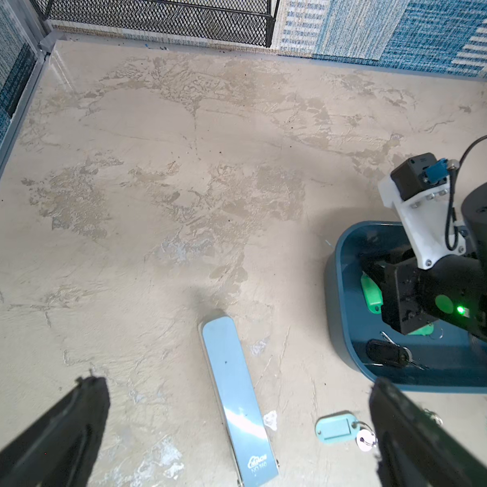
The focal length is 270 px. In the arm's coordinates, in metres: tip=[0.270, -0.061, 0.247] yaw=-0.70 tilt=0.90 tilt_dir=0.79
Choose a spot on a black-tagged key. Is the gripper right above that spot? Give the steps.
Black-tagged key: at (388, 352)
Spot straight below the gripper: (221, 376)
Gap right in the image ~ 0.200 m
Gap up in the image ~ 0.021 m
Image right, in the arm's axes = (cos(yaw), sin(yaw)) = (cos(-0.70), sin(-0.70)) = (0.765, -0.644)
Image up, in the arm's axes = (-sin(yaw), cos(yaw)) = (0.644, 0.765)
Move = gap right * image right + gap up * image up = 0.200 * (0.765, -0.644) + 0.021 * (0.644, 0.765) = (0.167, -0.113) m
New position = tip + move = (0.270, -0.061) + (0.167, -0.113) = (0.437, -0.174) m
Length of the move = sqrt(0.167**2 + (-0.113)**2) = 0.202 m
Lined up (within 0.02 m)? 0.202 >= 0.02, so no
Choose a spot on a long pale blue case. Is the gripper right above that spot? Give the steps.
Long pale blue case: at (237, 399)
Spot straight below the gripper: (221, 376)
Gap right in the image ~ 0.015 m
Gap up in the image ~ -0.018 m
Image right, in the arm's axes = (cos(yaw), sin(yaw)) = (cos(-0.70), sin(-0.70)) = (0.765, -0.644)
Image up, in the arm's axes = (-sin(yaw), cos(yaw)) = (0.644, 0.765)
Move = gap right * image right + gap up * image up = 0.015 * (0.765, -0.644) + (-0.018) * (0.644, 0.765) = (0.000, -0.023) m
New position = tip + move = (0.270, -0.061) + (0.000, -0.023) = (0.270, -0.084) m
Length of the move = sqrt(0.000**2 + (-0.023)**2) = 0.023 m
Lined up (within 0.02 m)? 0.023 >= 0.02, so no
